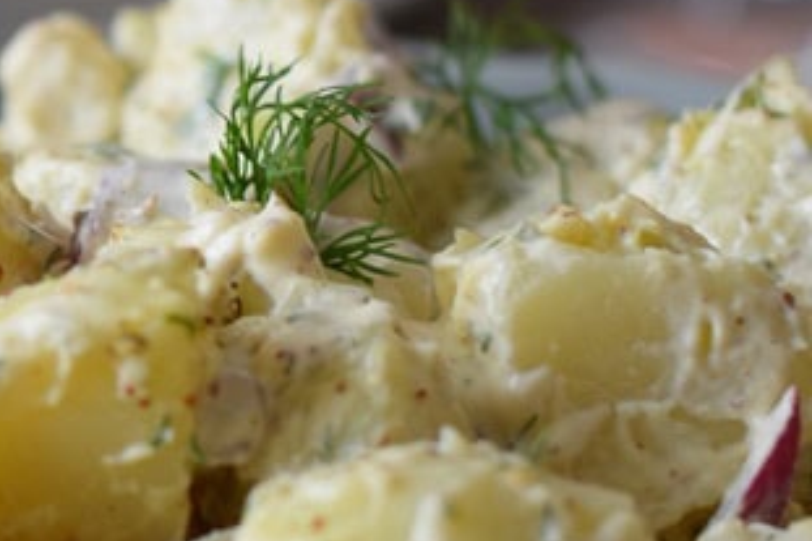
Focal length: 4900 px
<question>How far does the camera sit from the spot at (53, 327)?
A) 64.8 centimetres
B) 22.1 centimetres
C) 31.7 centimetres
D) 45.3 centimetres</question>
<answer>D) 45.3 centimetres</answer>
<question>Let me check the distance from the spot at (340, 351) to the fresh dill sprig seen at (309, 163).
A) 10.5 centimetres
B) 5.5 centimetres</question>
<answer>B) 5.5 centimetres</answer>
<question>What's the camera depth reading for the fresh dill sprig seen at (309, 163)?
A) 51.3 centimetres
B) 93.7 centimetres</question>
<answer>A) 51.3 centimetres</answer>
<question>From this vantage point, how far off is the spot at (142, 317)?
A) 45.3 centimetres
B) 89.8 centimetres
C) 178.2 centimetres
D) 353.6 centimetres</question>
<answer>A) 45.3 centimetres</answer>
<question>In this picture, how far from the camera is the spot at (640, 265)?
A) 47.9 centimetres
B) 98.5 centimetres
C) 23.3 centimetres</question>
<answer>A) 47.9 centimetres</answer>
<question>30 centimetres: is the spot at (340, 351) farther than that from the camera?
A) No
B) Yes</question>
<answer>B) Yes</answer>
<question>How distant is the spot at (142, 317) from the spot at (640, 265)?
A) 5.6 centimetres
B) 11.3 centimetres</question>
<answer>A) 5.6 centimetres</answer>
